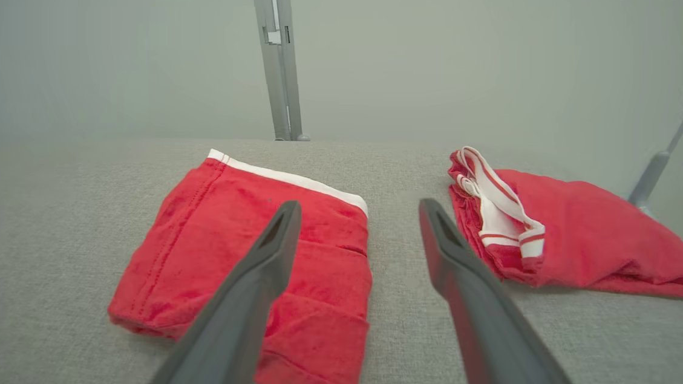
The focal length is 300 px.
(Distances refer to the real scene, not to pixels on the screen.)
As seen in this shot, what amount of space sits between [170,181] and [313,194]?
0.678 feet

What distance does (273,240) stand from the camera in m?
0.088

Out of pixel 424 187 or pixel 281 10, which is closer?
pixel 424 187

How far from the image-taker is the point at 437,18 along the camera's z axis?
0.626 meters

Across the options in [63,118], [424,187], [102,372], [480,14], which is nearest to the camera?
[102,372]

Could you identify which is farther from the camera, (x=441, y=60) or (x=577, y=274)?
(x=441, y=60)

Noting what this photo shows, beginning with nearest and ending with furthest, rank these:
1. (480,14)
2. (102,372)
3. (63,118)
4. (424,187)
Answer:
(102,372) < (424,187) < (480,14) < (63,118)

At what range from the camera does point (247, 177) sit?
0.856ft

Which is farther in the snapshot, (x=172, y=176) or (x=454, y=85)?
(x=454, y=85)

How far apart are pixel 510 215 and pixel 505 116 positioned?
0.568 m

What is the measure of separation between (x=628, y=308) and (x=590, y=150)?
69.8 cm

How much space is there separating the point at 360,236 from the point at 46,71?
1.024 metres

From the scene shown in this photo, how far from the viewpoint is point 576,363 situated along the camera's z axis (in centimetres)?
18.5

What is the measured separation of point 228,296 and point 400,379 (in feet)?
0.513

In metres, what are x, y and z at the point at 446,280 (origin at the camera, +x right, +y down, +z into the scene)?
(0.029, 0.024, 0.082)

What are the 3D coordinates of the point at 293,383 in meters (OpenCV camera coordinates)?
(-0.025, 0.100, 0.159)

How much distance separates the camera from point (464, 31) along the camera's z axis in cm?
63.4

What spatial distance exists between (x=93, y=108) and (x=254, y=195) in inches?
34.31

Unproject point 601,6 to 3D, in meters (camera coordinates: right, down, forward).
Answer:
(0.537, -0.384, 0.573)

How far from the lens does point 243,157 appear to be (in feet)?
1.362

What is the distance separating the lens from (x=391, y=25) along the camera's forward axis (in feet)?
2.113

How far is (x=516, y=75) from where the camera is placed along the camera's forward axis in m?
0.669

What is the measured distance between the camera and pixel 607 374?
17.9 cm
